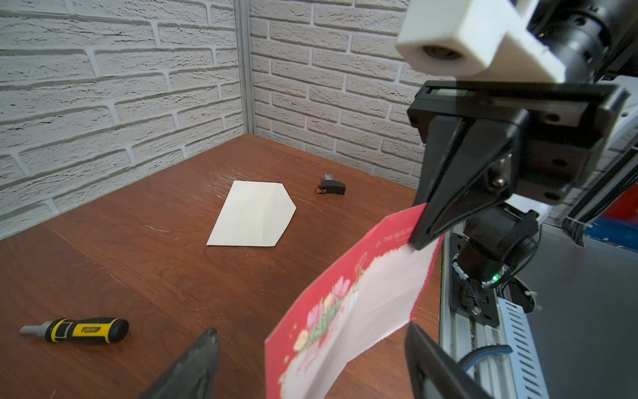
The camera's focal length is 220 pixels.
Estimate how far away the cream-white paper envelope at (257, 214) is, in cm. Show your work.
Actual size ≈ 15.7 cm
Edges: (220, 212), (291, 216)
Apparent size = sqrt((291 - 220)^2 + (216 - 212)^2) = 71 px
Distance from the camera = focal length * actual size / apparent size = 220 * 15.7 / 71 = 48.6 cm
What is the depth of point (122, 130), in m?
0.531
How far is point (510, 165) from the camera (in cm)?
13.5
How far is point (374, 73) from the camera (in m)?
0.618
